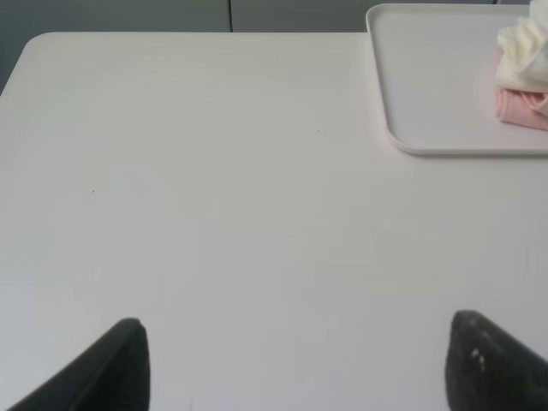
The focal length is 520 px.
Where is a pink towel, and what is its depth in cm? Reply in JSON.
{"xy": [518, 107], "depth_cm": 54.6}
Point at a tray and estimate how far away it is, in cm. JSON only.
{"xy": [432, 49], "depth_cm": 64.8}
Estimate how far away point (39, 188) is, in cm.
49.1
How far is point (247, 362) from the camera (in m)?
0.391
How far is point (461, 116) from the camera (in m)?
0.573
